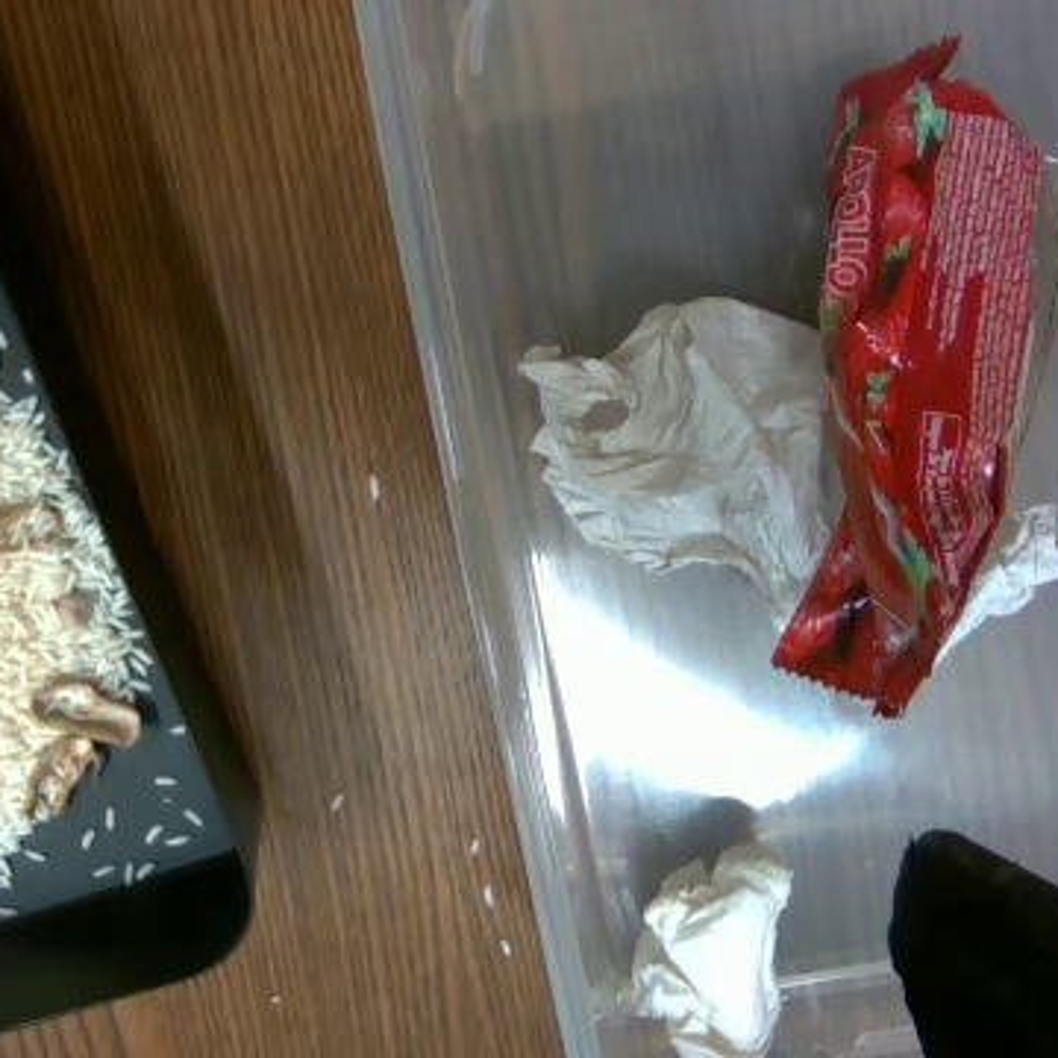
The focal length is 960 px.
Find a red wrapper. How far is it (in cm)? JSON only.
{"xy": [959, 207], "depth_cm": 19.3}
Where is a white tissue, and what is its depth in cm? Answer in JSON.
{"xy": [706, 985], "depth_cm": 23.9}
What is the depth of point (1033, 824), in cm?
26.2
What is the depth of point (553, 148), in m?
0.234
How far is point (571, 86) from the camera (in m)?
0.231
